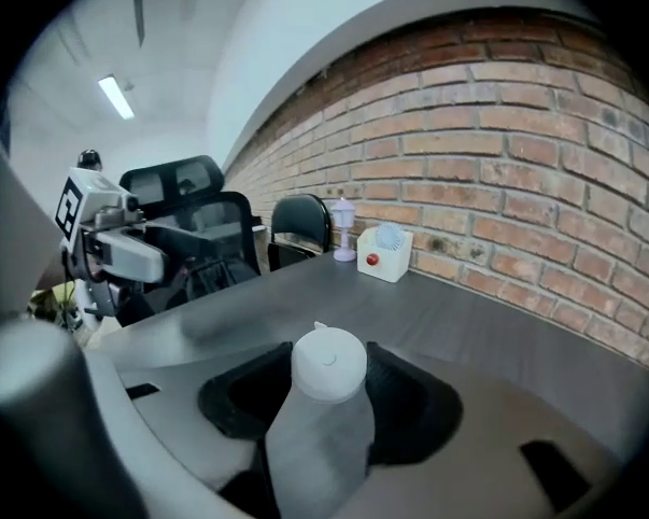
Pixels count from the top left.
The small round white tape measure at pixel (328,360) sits 9.2 centimeters from the camera.
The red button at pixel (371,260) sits 37.6 centimeters from the camera.
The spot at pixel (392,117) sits 33.1 centimeters from the camera.
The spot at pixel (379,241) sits 37.5 centimeters from the camera.
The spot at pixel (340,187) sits 55.2 centimeters from the camera.
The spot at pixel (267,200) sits 109.2 centimeters from the camera.
